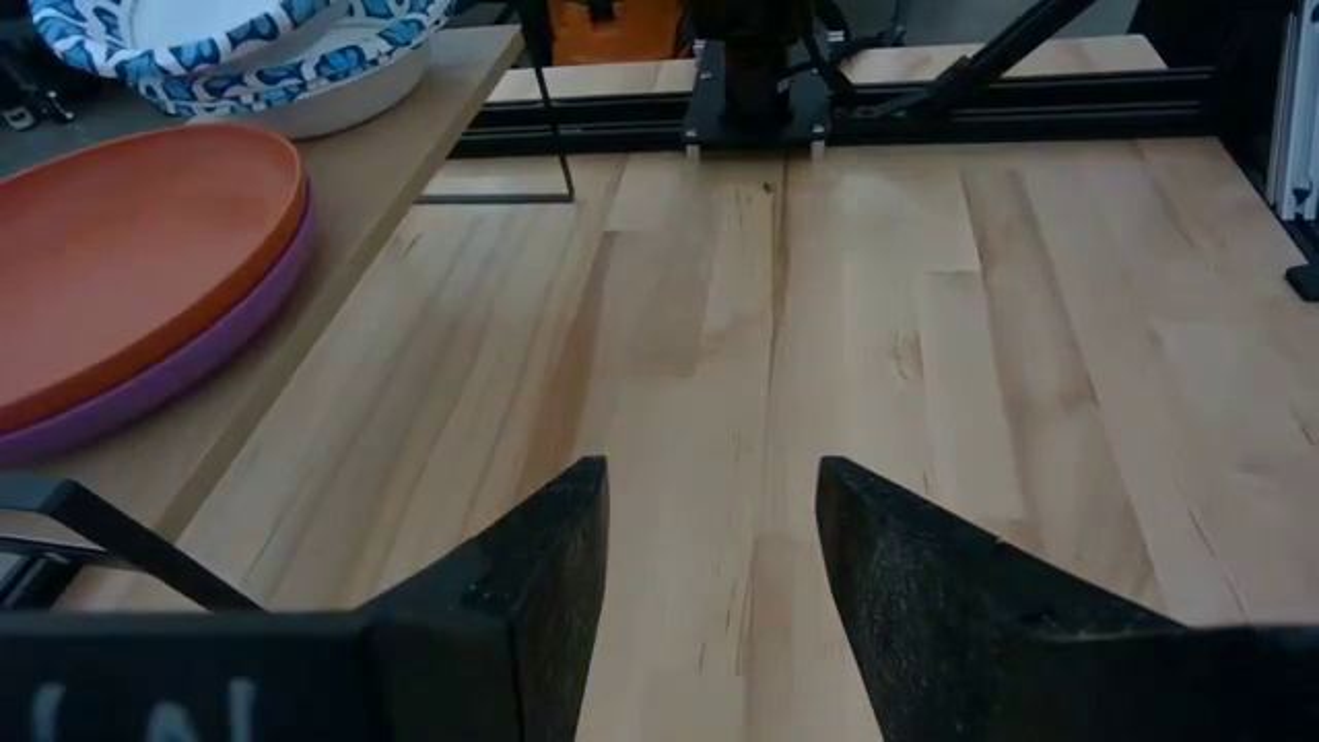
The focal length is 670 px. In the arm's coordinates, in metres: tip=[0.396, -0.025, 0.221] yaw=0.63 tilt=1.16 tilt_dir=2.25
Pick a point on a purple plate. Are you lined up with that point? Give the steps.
Purple plate: at (178, 372)
Where the gripper would land if lowered vertically: below the picture
Gap right in the picture ≈ -0.193 m
Gap up in the picture ≈ 0.107 m
Picture right, in the arm's axes = (cos(yaw), sin(yaw)) = (cos(0.63), sin(0.63)) = (0.808, 0.589)
Picture up, in the arm's axes = (-sin(yaw), cos(yaw)) = (-0.589, 0.808)
Move = gap right · picture right + gap up · picture up = -0.193 · (0.808, 0.589) + 0.107 · (-0.589, 0.808) = (-0.219, -0.027) m
Target = tip + move = (0.396, -0.025) + (-0.219, -0.027) = (0.177, -0.052) m
Length of the move = √((-0.219)² + (-0.027)²) = 0.221 m
Lined up (within 0.02 m)? 0.221 ≥ 0.02, so no
